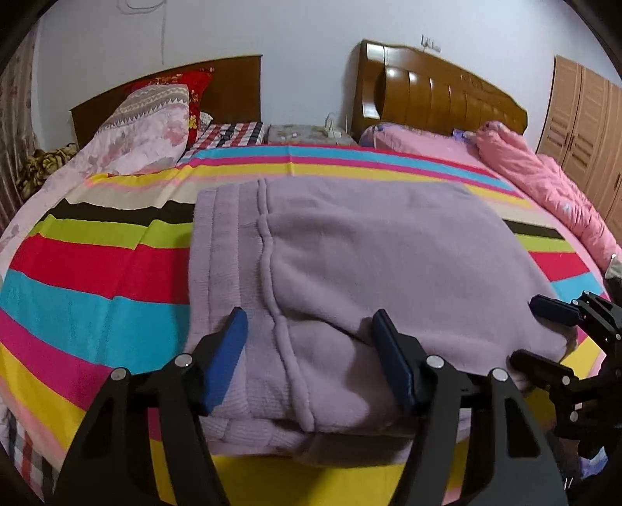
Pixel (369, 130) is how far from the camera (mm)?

1223mm

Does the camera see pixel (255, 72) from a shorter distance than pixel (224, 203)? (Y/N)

N

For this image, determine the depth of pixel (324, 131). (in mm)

1278mm

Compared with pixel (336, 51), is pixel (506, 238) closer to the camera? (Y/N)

Y

